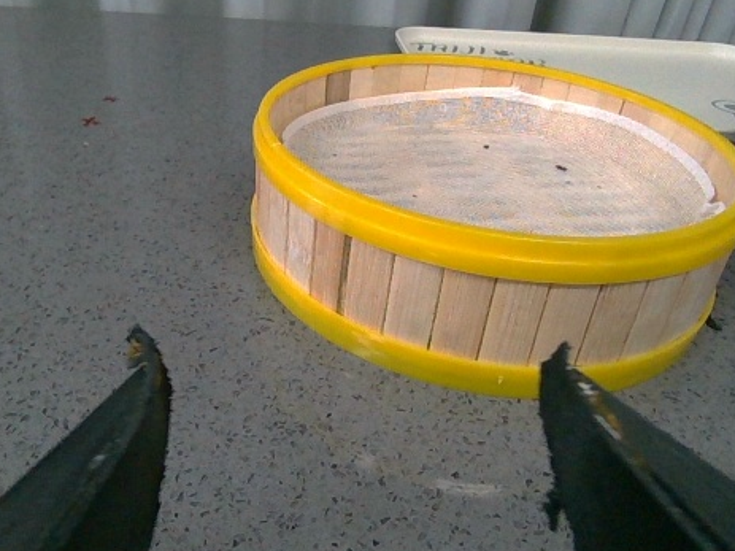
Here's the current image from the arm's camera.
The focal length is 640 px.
<question>How much distance separates the camera from the yellow-rimmed wooden steamer basket located at (x=456, y=302)?</question>
<answer>21.7 centimeters.</answer>
<question>Which way, and how far, should the hand shift sideways to be centered on the yellow-rimmed wooden steamer basket located at (x=456, y=302)?</question>
<answer>Right by 4.8 centimeters.</answer>
